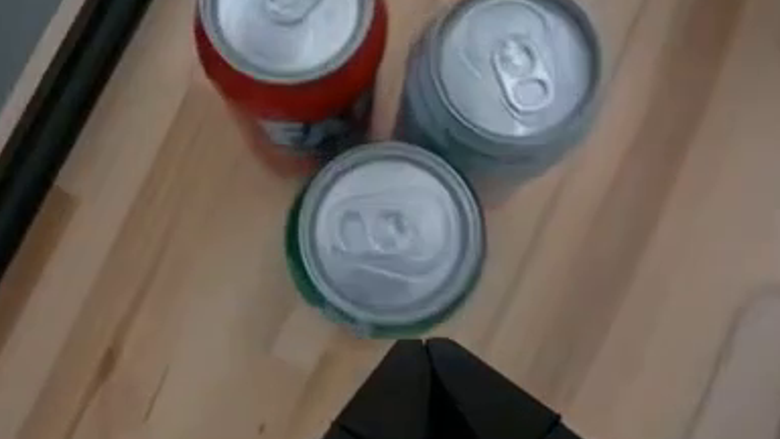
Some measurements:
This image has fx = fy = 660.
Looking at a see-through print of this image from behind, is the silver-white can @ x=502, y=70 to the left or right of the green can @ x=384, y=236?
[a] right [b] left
b
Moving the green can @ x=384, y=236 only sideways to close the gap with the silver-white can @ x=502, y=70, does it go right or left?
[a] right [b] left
a
